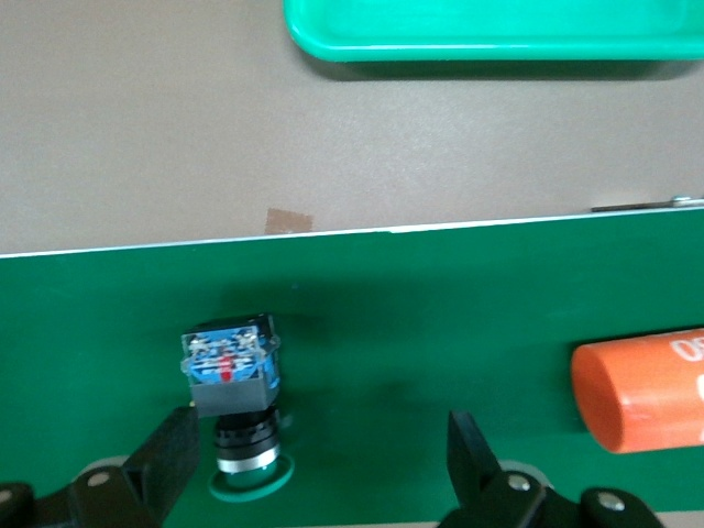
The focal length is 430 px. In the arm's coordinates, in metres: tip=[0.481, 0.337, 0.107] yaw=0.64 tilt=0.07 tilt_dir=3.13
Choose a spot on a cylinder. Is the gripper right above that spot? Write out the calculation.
Cylinder: at (639, 385)
Where the gripper would land: (336, 382)
Gap right in the image ~ 0.127 m
Gap up in the image ~ 0.008 m
Image right, in the arm's axes = (cos(yaw), sin(yaw)) = (cos(0.64), sin(0.64)) = (0.802, 0.597)
Image up, in the arm's axes = (-sin(yaw), cos(yaw)) = (-0.597, 0.802)
Move = gap right * image right + gap up * image up = 0.127 * (0.802, 0.597) + 0.008 * (-0.597, 0.802) = (0.097, 0.082) m
New position = tip + move = (0.481, 0.337) + (0.097, 0.082) = (0.578, 0.419) m
Length of the move = sqrt(0.097**2 + 0.082**2) = 0.127 m
Lined up (within 0.02 m)? 0.127 >= 0.02, so no
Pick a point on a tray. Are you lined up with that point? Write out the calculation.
Tray: at (336, 30)
Where the gripper would land: (336, 382)
Gap right in the image ~ -0.003 m
Gap up in the image ~ 0.194 m
Image right, in the arm's axes = (cos(yaw), sin(yaw)) = (cos(0.64), sin(0.64)) = (0.802, 0.597)
Image up, in the arm's axes = (-sin(yaw), cos(yaw)) = (-0.597, 0.802)
Move = gap right * image right + gap up * image up = -0.003 * (0.802, 0.597) + 0.194 * (-0.597, 0.802) = (-0.118, 0.154) m
New position = tip + move = (0.481, 0.337) + (-0.118, 0.154) = (0.363, 0.491) m
Length of the move = sqrt((-0.118)**2 + 0.154**2) = 0.194 m
Lined up (within 0.02 m)? 0.194 >= 0.02, so no
